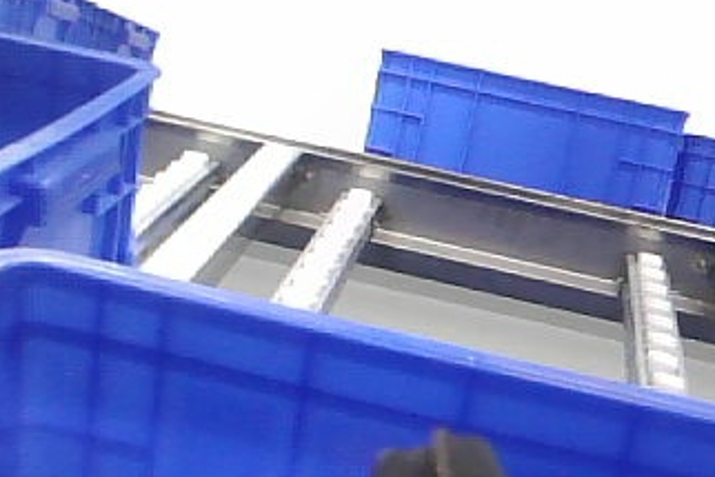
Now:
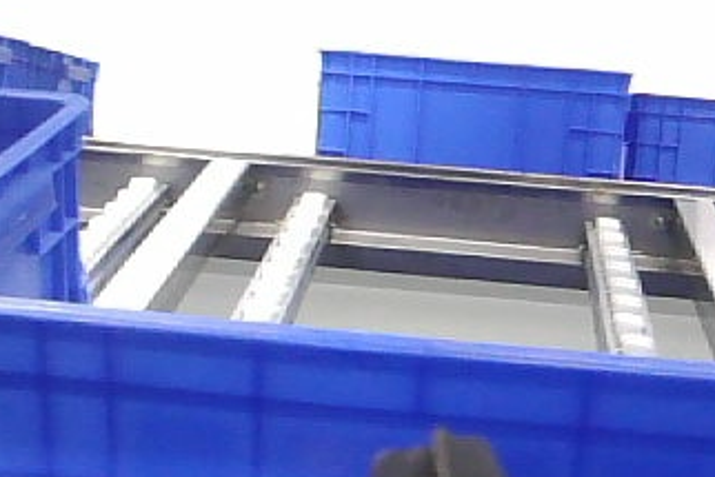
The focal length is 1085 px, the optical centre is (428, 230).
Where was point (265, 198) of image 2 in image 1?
[312, 188]
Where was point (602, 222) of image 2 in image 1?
[644, 258]
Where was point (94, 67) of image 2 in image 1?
[154, 36]
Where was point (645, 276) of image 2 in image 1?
[682, 317]
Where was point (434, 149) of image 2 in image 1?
[481, 162]
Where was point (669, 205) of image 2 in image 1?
[713, 249]
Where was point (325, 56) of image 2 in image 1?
[385, 55]
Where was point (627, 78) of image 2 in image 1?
[684, 117]
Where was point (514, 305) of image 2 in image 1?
[544, 327]
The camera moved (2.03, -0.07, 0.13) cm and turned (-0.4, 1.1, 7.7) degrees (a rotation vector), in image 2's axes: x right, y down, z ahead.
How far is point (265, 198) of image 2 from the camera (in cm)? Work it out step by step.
Match in image 1: (312, 188)
Lens distortion: small
Without the rotation = (312, 188) rotated by (0.4, -1.1, -7.7) degrees = (286, 198)
Parallax in x = 286 - 265 = 21 px
Pixels from centre = 286 - 428 = -142 px
Depth = (focal length * move right - pixels from centre * move ahead) / parallax = (1085 * 2.03 - (-142) * 0.13) / 21 = (2202.55 - (-18.46)) / 21 = 2221.01 / 21 = 105.8 cm
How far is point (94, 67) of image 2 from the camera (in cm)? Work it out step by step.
Match in image 1: (154, 36)
Lens distortion: small
Without the rotation = (154, 36) rotated by (0.4, -1.1, -7.7) degrees = (107, 67)
Parallax in x = 107 - 94 = 13 px
Pixels from centre = 107 - 428 = -321 px
Depth = (focal length * move right - pixels from centre * move ahead) / parallax = (1085 * 2.03 - (-321) * 0.13) / 13 = (2202.55 - (-41.73)) / 13 = 2244.28 / 13 = 172.6 cm
